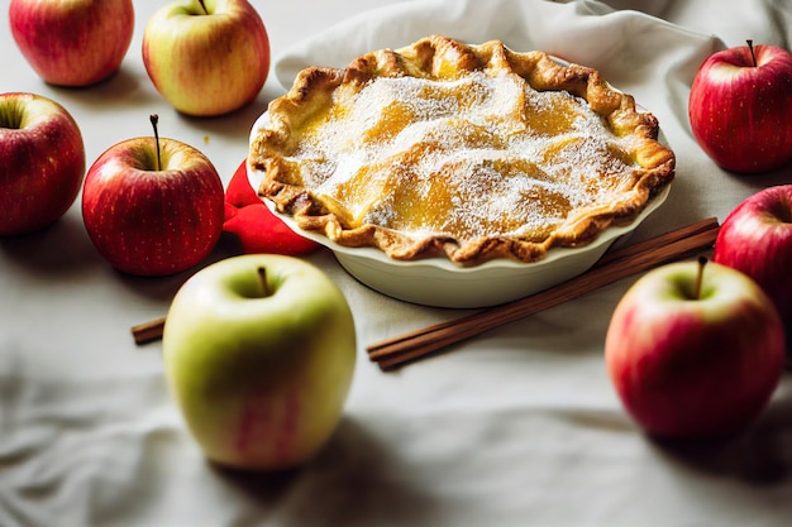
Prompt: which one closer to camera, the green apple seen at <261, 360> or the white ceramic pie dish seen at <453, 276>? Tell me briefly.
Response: Pretty sure it's the green apple.

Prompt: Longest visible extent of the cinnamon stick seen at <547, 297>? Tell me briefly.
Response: around 18.8cm

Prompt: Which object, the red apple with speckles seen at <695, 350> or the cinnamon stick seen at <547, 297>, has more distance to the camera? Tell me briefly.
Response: Probably the cinnamon stick.

